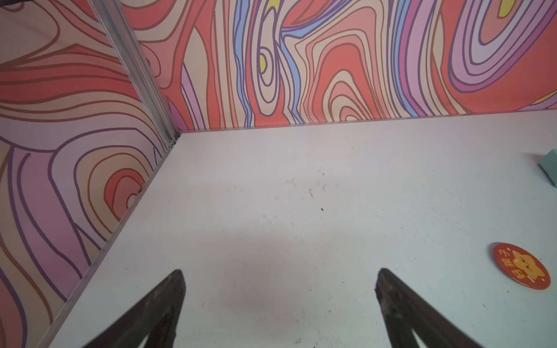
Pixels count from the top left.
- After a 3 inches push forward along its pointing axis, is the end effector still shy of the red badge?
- Yes
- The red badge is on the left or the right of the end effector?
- Right, that's it.
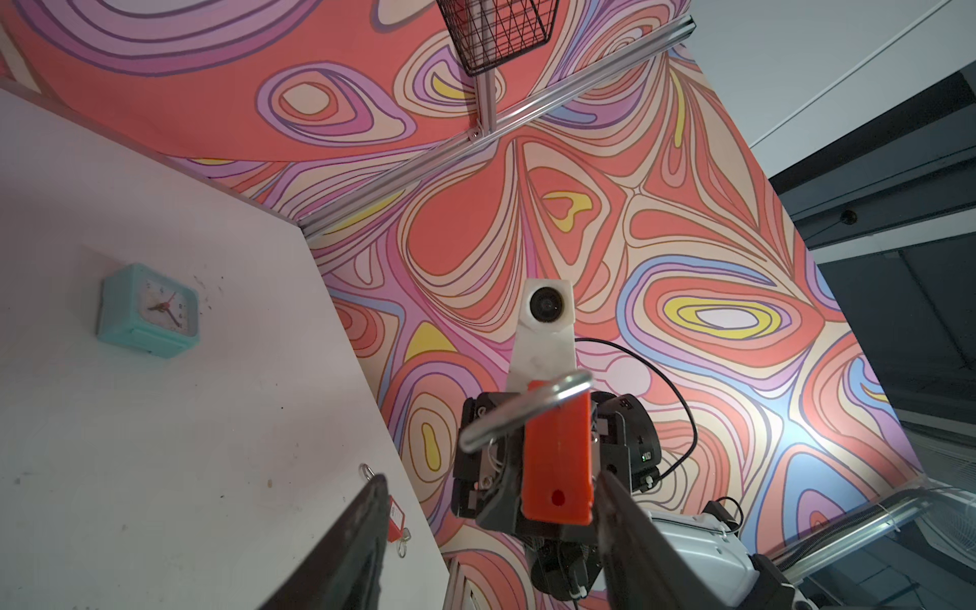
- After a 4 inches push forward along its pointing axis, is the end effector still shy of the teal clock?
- Yes
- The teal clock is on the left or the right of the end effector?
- Left, that's it.
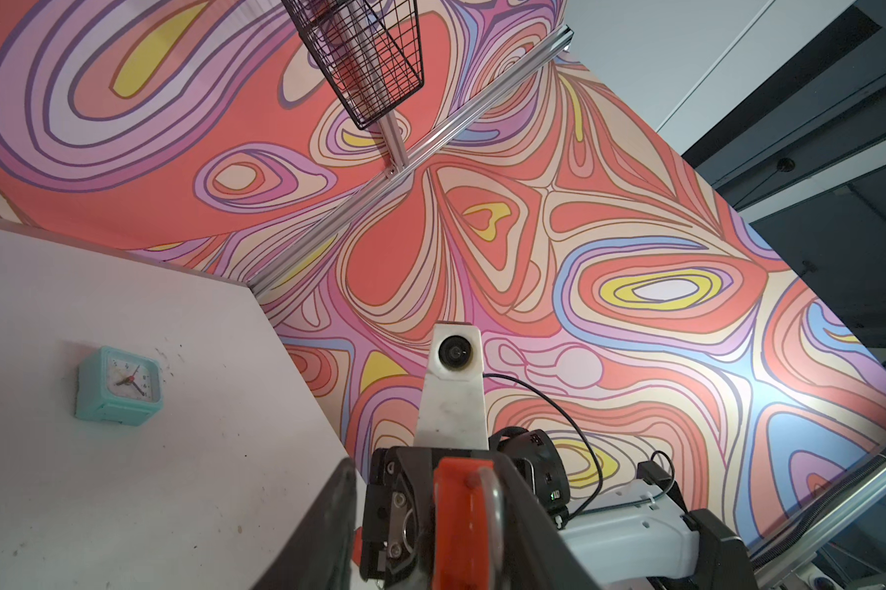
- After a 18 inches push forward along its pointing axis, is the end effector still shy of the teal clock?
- No
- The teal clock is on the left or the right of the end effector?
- Left, that's it.
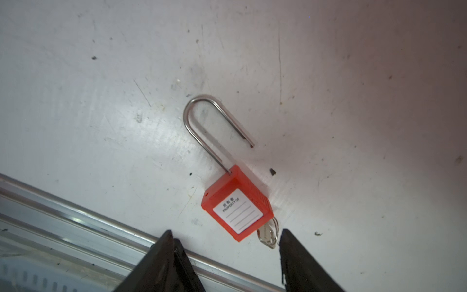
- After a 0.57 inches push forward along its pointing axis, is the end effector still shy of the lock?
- Yes
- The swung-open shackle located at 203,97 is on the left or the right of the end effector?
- Left, that's it.
